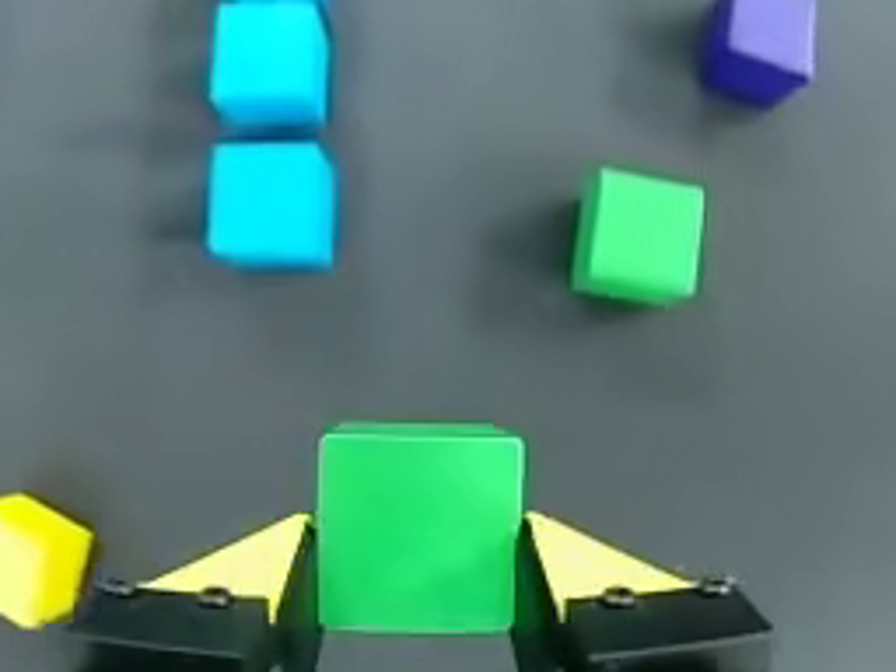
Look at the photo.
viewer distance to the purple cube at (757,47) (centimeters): 20
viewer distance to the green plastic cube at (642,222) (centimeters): 20
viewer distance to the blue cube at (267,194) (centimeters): 20
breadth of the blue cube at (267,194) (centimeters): 3
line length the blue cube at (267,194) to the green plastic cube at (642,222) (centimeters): 10
